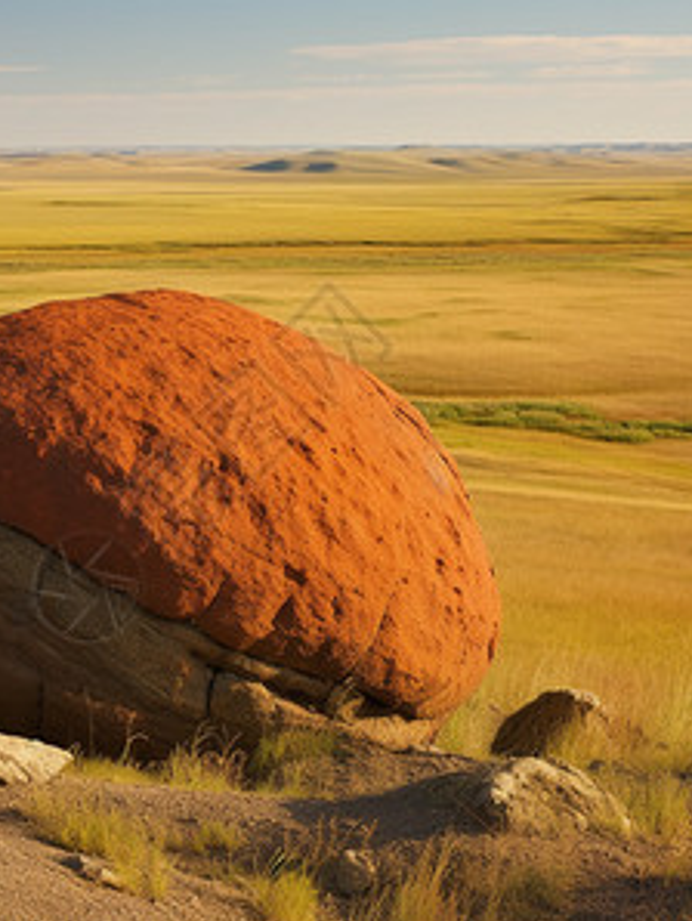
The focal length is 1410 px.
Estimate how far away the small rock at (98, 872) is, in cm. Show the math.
Endpoints: (65, 858), (124, 883)
True size ≈ 20.2 cm
Apparent size = √((124 − 65)² + (883 − 858)²) = 64 px
Depth = focal length × true size ÷ apparent size = 1410 × 20.2 ÷ 64 = 445.0 cm
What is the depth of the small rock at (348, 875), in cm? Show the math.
Endpoints: (324, 874), (378, 873)
True size ≈ 18.0 cm
Apparent size = √((378 − 324)² + (874 − 873)²) = 54 px
Depth = focal length × true size ÷ apparent size = 1410 × 18.0 ÷ 54 = 470.0 cm
